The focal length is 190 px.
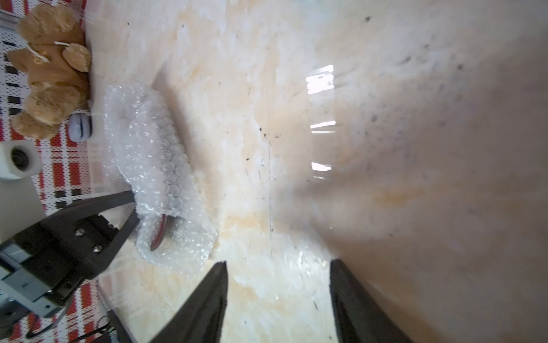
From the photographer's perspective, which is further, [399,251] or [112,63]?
[112,63]

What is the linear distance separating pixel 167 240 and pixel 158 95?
0.136 m

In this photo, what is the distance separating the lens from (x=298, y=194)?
0.370 ft

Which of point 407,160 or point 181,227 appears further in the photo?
point 181,227

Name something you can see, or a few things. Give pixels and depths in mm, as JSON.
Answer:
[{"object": "plate", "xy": [161, 231], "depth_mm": 182}]

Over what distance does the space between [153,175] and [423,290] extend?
19.5 cm

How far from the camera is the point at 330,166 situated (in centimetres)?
10.0

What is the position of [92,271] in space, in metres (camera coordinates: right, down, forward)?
(-0.179, 0.093, 0.188)

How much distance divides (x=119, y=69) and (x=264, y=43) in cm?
34.5

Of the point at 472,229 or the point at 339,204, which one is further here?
the point at 339,204

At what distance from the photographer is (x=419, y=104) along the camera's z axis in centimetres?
7.6

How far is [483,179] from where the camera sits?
2.57 inches

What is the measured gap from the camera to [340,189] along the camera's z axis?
0.318 ft

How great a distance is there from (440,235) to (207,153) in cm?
16.1

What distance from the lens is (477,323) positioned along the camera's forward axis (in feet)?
0.223

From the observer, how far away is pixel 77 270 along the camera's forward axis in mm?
186

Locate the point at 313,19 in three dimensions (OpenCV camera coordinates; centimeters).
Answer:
(2.1, -7.4, 10.2)

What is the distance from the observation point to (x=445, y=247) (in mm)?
73
